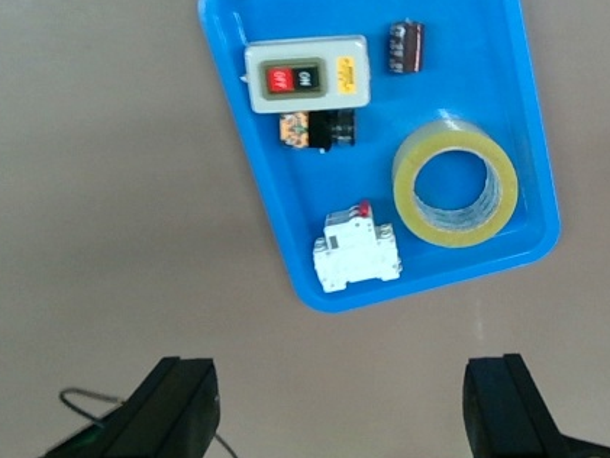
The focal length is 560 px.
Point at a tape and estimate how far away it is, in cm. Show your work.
Pixel: (452, 234)
Edges: (393, 183), (517, 183)
Size in the image = 517 - 393 = 124 px
Physical size ≈ 11.1 cm
Depth = focal length * physical size / size in the image = 560 * 11.1 / 124 = 50.1 cm
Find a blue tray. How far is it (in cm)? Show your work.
Pixel: (474, 9)
Edges: (246, 151), (534, 72)
Size in the image = sqrt((534 - 246)^2 + (151 - 72)^2) = 299 px
Physical size ≈ 26.3 cm
Depth = focal length * physical size / size in the image = 560 * 26.3 / 299 = 49.3 cm
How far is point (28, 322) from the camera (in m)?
0.581
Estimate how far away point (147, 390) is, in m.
0.176
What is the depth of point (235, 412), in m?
0.623
